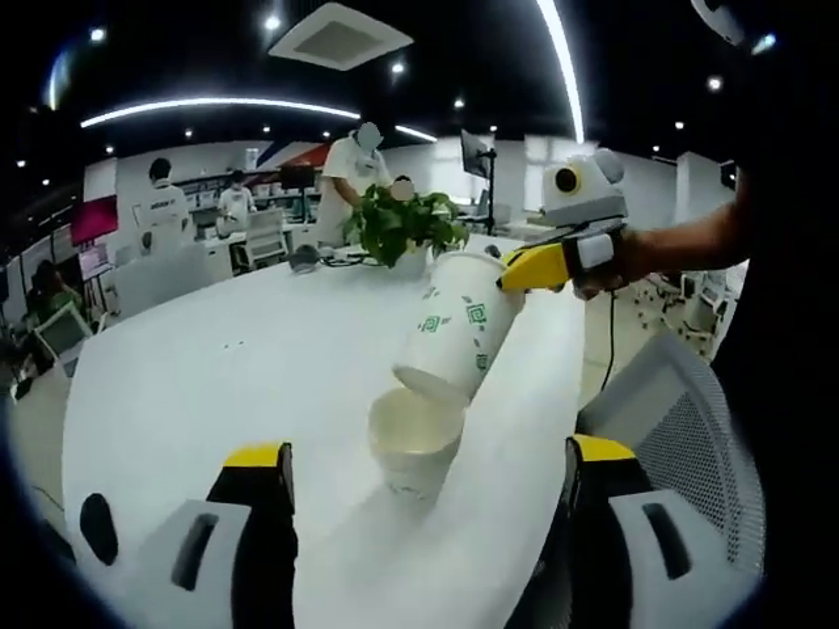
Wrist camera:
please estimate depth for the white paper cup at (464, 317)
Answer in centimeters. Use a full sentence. Measured from the camera, the white paper cup at (464, 317) is 15.9 centimeters away.
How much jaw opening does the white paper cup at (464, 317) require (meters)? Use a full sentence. For the white paper cup at (464, 317), the width is 0.055 meters.
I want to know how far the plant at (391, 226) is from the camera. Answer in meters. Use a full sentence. In camera coordinates, the plant at (391, 226) has a depth of 0.755 meters.
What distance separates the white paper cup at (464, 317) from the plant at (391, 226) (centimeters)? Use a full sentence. Between the white paper cup at (464, 317) and the plant at (391, 226), the distance is 65.8 centimeters.
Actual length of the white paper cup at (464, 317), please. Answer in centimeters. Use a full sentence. In real life, the white paper cup at (464, 317) is about 9.4 centimeters long.
